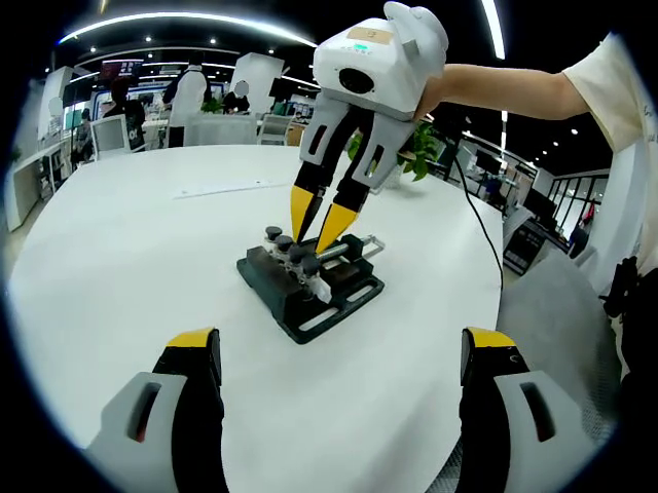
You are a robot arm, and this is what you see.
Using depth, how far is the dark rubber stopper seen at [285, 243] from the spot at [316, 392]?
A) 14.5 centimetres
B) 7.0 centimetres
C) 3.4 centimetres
A)
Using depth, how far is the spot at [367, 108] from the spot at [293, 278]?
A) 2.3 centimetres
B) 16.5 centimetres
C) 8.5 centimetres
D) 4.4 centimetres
B)
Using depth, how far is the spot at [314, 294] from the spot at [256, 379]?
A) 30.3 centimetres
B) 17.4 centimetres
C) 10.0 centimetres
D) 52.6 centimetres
C)
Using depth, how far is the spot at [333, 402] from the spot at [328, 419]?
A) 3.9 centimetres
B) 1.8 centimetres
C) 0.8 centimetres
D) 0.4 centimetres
B)
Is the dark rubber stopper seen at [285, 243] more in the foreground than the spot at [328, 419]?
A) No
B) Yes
A)
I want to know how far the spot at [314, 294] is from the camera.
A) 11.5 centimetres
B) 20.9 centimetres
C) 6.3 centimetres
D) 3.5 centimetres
B)
